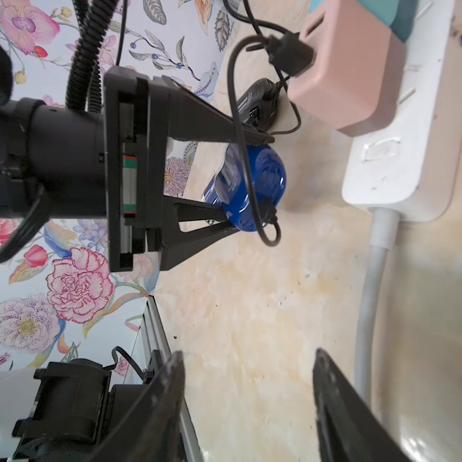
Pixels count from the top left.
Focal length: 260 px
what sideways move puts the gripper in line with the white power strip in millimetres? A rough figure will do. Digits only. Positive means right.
66
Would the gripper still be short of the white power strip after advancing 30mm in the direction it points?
yes
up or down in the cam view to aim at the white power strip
up
